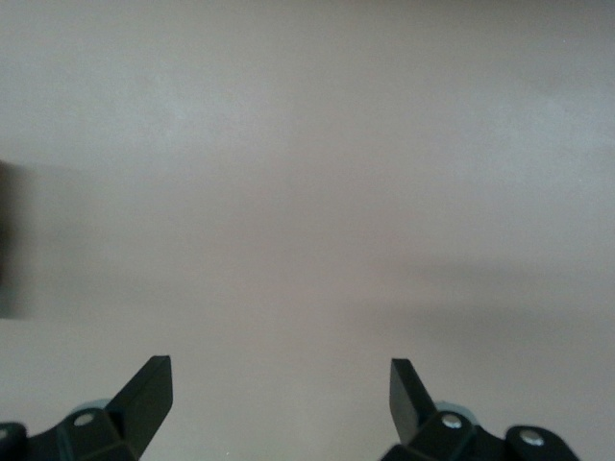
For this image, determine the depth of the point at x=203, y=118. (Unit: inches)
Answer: 21
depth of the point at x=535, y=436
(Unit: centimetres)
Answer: 10
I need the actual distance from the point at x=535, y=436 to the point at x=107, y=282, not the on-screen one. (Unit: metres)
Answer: 0.63
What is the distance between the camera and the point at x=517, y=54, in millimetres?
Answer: 510
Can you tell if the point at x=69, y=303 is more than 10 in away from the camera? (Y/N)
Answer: Y.
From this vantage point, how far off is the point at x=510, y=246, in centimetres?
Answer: 55
